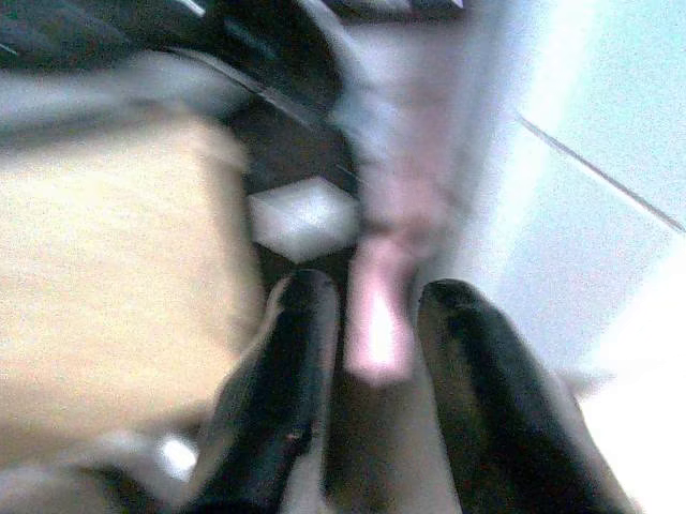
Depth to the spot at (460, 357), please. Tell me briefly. The spot at (460, 357) sits 72 millimeters from the camera.
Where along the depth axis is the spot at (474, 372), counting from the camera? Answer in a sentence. The range from the camera to the spot at (474, 372) is 76 millimeters.
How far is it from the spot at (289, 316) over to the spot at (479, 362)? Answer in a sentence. The actual distance between the spot at (289, 316) and the spot at (479, 362) is close to 34 millimeters.
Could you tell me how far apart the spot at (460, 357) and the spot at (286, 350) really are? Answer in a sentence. Taking depth into account, the spot at (460, 357) and the spot at (286, 350) are 29 millimeters apart.
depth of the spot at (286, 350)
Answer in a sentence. The distance between the camera and the spot at (286, 350) comes out to 69 millimeters.
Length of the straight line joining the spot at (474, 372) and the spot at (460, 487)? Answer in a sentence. The distance of the spot at (474, 372) from the spot at (460, 487) is about 19 millimeters.
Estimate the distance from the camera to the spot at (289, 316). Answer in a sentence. The camera sees the spot at (289, 316) at a depth of 77 millimeters.
